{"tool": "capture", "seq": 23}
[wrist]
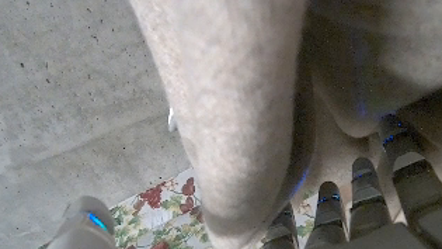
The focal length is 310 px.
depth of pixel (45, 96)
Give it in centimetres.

87.6

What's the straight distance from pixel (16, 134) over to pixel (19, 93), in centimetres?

11.5

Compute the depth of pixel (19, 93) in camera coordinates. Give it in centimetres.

86.5

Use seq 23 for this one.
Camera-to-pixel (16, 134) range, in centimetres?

91.6

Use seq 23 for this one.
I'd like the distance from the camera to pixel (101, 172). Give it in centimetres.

100.7

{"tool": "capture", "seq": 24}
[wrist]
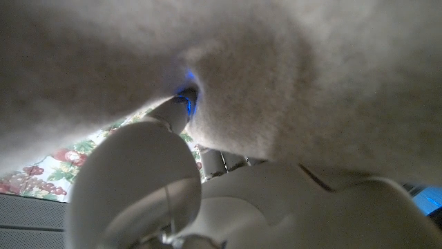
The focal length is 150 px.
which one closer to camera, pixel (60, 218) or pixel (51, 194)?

pixel (51, 194)

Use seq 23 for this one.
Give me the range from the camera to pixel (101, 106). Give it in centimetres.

90.3

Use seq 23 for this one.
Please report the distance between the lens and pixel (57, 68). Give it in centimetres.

84.2

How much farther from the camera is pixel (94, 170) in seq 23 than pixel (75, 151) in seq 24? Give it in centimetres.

48.0

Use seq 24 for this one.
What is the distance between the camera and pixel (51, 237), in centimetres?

104.1

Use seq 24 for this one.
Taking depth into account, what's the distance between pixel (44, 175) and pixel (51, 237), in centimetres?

91.7

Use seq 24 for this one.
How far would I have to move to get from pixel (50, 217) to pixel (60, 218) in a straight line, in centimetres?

6.0

